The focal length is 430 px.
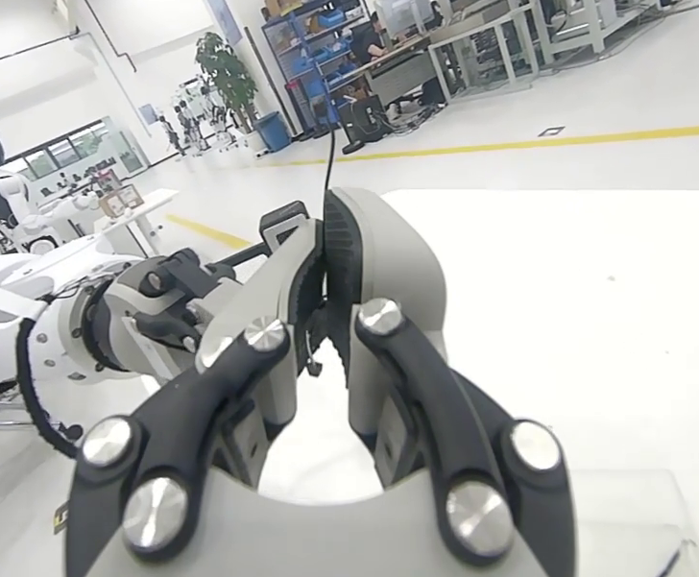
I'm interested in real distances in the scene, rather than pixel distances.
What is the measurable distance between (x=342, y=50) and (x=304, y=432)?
14.528 feet

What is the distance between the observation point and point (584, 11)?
3024 mm

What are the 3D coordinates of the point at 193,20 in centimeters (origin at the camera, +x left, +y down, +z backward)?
(237.9, -406.5, -571.7)

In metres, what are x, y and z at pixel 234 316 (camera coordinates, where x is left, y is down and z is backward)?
(0.025, 0.005, -0.094)

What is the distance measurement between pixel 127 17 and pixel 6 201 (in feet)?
15.77

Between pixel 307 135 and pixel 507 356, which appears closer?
pixel 507 356

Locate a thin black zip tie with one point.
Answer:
(331, 160)

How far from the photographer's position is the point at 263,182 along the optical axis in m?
4.07

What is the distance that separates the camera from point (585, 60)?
129.64 inches

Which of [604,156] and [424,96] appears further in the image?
[424,96]

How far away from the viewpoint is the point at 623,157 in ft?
6.60

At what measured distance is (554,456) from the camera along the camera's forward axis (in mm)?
74

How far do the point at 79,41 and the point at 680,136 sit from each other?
7.08 metres

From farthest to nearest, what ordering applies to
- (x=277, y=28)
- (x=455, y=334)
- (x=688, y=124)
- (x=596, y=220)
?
(x=277, y=28) > (x=688, y=124) > (x=596, y=220) > (x=455, y=334)

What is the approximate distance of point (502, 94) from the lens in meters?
3.46

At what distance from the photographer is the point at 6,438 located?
211.8cm

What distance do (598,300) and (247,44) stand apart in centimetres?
468.6

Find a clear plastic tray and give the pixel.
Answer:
(670,537)

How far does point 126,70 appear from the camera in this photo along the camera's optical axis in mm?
5535
